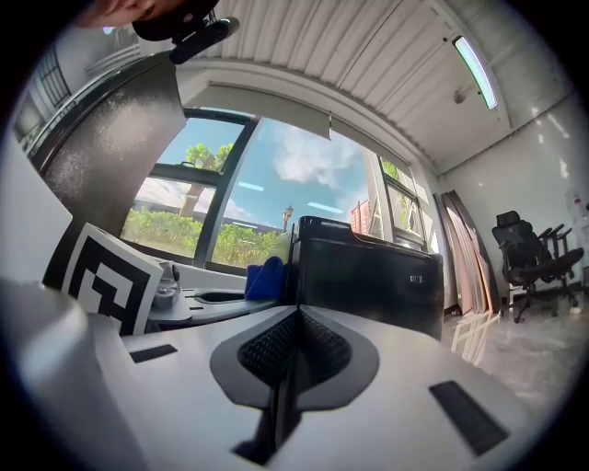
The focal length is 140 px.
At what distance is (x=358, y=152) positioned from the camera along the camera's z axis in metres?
1.684

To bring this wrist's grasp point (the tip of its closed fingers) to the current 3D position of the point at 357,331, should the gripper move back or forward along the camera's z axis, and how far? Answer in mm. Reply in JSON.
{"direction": "back", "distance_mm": 38}

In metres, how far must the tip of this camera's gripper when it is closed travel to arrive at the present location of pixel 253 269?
0.075

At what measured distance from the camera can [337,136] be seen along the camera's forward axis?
157.4 cm

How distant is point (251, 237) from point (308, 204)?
0.572 m

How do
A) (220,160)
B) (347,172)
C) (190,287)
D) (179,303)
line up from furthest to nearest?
1. (347,172)
2. (220,160)
3. (190,287)
4. (179,303)

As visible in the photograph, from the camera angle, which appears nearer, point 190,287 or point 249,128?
point 190,287

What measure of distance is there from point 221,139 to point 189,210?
0.754 metres

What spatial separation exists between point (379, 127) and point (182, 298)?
268.2 cm

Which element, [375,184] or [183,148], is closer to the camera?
[183,148]

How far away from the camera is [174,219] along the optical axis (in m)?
0.810

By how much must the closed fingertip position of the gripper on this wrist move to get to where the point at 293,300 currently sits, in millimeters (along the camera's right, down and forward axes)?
(2, 14, 33)

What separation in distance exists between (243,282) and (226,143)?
1256 mm

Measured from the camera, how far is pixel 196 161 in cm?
93.6

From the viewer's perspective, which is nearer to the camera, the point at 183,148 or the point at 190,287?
the point at 190,287

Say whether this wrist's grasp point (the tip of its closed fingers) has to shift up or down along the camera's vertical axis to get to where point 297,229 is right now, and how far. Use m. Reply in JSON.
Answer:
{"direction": "up", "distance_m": 0.062}

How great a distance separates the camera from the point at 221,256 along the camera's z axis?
0.863 meters

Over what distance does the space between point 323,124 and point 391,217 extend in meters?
1.402

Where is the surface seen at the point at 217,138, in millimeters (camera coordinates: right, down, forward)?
(-761, -935, 1045)

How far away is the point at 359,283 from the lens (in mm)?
149

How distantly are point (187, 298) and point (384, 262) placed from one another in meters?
0.231

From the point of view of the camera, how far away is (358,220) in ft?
4.666

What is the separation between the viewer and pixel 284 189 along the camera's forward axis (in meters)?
1.148

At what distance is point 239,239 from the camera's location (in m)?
0.933

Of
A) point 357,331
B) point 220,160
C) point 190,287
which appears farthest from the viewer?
point 220,160

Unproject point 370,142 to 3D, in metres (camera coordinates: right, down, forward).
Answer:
(1.096, -1.446, 1.734)

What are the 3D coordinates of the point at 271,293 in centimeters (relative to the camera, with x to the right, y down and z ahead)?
(-3.1, 6.7, 15.6)
